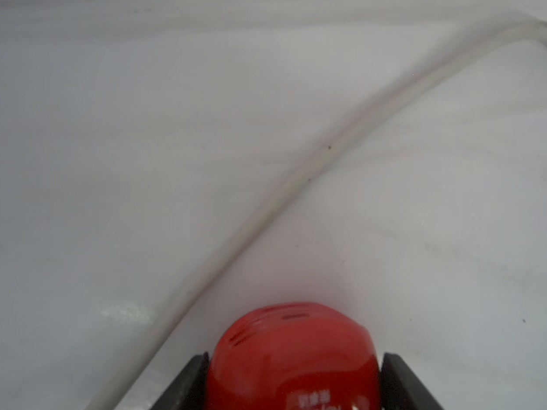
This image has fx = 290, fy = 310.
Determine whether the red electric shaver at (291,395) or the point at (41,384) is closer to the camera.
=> the red electric shaver at (291,395)
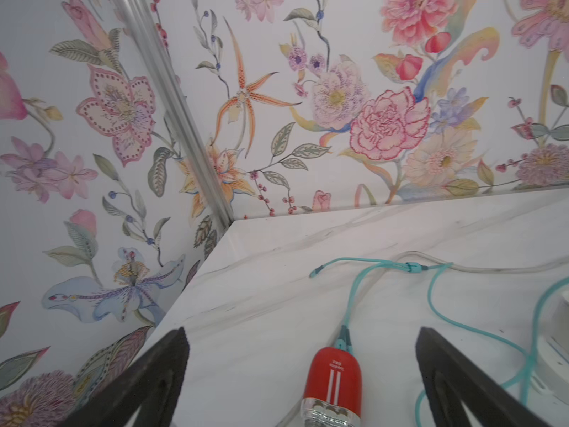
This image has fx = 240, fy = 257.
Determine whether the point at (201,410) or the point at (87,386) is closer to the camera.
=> the point at (201,410)
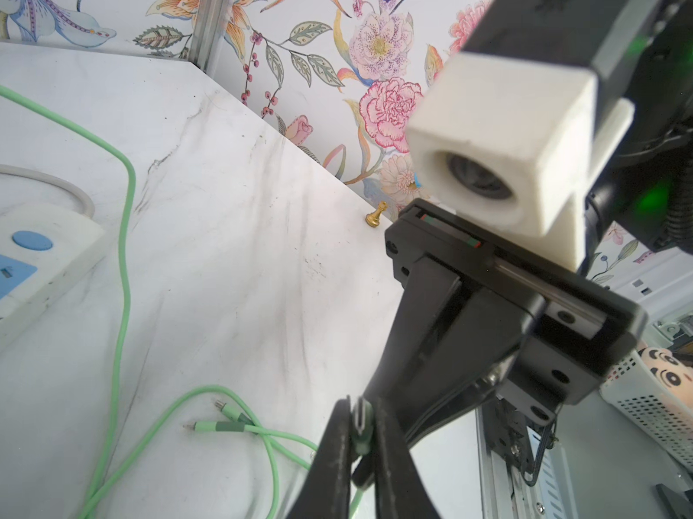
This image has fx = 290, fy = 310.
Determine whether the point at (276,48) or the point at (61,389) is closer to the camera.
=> the point at (61,389)
